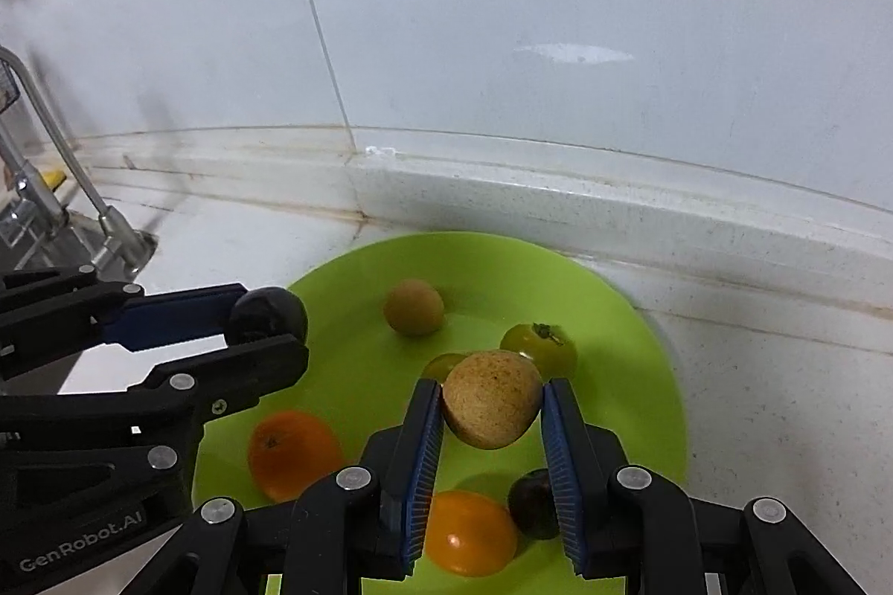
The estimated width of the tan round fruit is 0.9 in.
